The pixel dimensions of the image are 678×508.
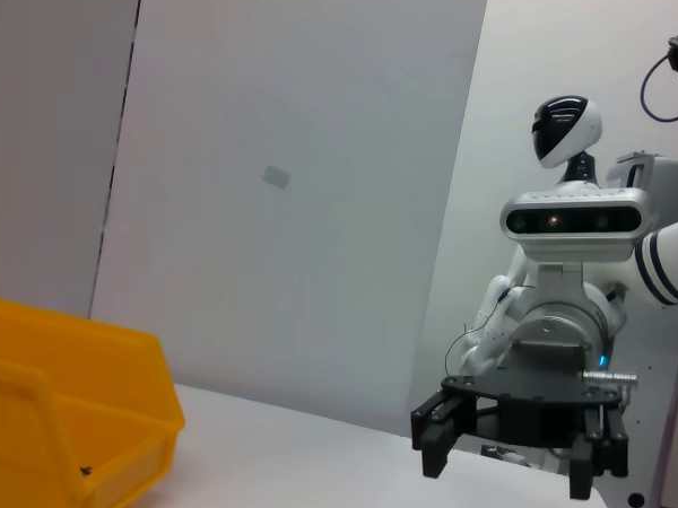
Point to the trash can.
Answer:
(68, 438)

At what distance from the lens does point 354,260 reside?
805 mm

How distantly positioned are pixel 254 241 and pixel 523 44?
1.80 metres

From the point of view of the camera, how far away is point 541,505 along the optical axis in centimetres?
63.8

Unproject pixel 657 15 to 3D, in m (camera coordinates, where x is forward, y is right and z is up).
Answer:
(2.308, 1.053, 0.793)

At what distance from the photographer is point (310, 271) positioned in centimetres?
81.2

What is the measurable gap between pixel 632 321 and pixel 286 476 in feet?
4.83

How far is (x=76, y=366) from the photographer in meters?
0.52

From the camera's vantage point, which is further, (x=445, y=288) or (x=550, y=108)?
(x=445, y=288)

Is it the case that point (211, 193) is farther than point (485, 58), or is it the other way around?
point (485, 58)

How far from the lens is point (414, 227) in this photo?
0.80 meters

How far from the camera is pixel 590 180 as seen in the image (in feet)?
6.31

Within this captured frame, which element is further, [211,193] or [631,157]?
[631,157]

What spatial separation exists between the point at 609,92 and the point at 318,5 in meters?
1.81

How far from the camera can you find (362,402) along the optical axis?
813 millimetres

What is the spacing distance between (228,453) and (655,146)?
2.13m

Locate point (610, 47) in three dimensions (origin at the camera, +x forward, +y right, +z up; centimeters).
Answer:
(231.5, 90.2, 68.6)

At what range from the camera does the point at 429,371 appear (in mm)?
2428
